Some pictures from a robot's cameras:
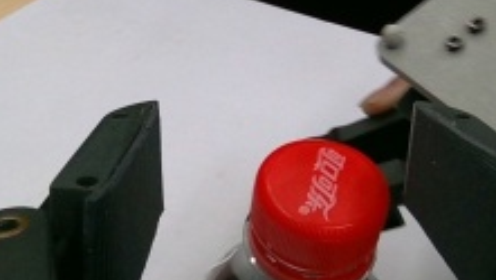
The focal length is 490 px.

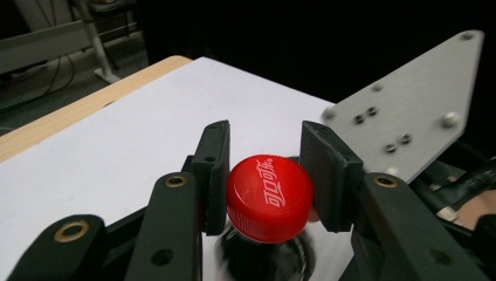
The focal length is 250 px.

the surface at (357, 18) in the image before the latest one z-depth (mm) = 940
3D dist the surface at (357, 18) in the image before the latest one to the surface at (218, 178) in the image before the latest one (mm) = 664
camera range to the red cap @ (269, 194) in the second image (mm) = 92
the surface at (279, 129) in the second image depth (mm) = 450
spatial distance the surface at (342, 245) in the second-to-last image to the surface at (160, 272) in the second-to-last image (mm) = 248
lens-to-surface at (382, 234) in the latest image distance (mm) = 61
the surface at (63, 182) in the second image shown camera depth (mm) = 352
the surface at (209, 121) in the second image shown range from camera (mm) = 459
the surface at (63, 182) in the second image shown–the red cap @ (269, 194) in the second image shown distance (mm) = 373
